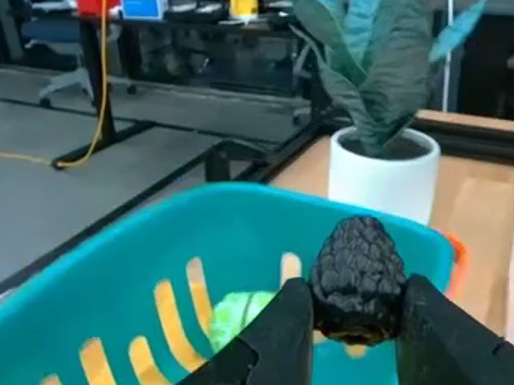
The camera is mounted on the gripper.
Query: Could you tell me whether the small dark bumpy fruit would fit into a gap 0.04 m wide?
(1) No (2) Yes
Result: 2
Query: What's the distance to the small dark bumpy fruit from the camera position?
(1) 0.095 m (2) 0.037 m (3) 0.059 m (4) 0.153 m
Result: 1
